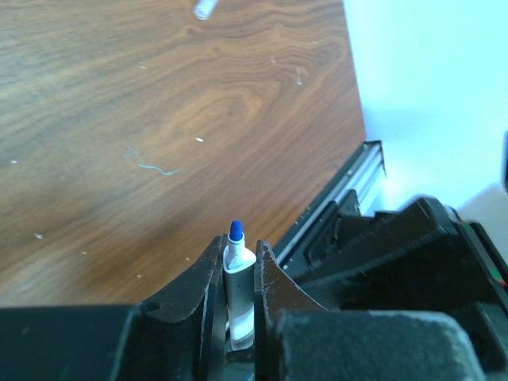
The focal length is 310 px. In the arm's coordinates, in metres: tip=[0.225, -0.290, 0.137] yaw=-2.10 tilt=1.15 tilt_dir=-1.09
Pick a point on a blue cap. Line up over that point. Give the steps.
Blue cap: pixel (235, 232)
Spot straight below the gripper: (114, 230)
Gap right in the picture ~ -0.028 m (measured in the arm's xy plane; from this camera angle, the point appears right of the landing spot)
Gap up in the picture ~ 0.008 m
Picture right, in the arm's axes = (cos(yaw), sin(yaw)) = (cos(-2.10), sin(-2.10)) = (-0.505, -0.863)
Picture up, in the arm's axes = (-sin(yaw), cos(yaw)) = (0.863, -0.505)
Move = gap right * picture right + gap up * picture up = -0.028 * (-0.505, -0.863) + 0.008 * (0.863, -0.505) = (0.021, 0.020) m
New position = tip + move = (0.225, -0.290) + (0.021, 0.020) = (0.246, -0.270) m
Distance to move = sqrt(0.021**2 + 0.020**2) = 0.029 m
Already lined up (within 0.02 m)? 0.029 >= 0.02, so no
